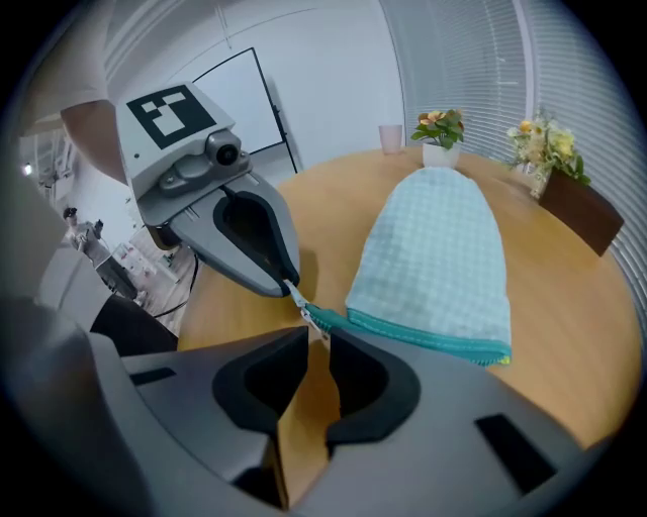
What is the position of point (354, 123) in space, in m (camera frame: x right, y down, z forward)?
(0.340, -1.370, 1.264)

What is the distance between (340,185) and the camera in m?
0.335

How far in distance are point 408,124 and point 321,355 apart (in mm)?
1753

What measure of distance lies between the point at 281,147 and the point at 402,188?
1777 mm

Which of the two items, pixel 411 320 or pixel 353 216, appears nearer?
pixel 411 320

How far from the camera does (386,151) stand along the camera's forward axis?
18.07 inches

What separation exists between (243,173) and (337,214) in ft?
0.520

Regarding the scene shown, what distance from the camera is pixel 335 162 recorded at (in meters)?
0.513

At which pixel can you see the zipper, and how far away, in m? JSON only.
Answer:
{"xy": [426, 339], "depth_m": 0.095}

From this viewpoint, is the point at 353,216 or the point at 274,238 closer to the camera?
the point at 274,238

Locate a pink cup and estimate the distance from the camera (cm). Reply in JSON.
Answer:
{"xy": [391, 136], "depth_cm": 41.6}

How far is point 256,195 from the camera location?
0.409ft

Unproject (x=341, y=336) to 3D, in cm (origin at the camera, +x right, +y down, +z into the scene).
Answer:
(1.2, 5.0, 8.8)

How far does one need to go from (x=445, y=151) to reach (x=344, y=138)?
156.0 cm

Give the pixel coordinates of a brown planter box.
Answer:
(574, 207)

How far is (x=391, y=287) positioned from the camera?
4.44 inches

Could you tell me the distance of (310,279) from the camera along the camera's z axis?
0.165 meters

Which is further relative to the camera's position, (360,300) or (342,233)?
(342,233)

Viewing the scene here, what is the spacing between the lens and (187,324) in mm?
164

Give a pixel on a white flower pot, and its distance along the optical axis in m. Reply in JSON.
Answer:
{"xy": [439, 151], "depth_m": 0.236}

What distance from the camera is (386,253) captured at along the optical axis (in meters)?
0.131
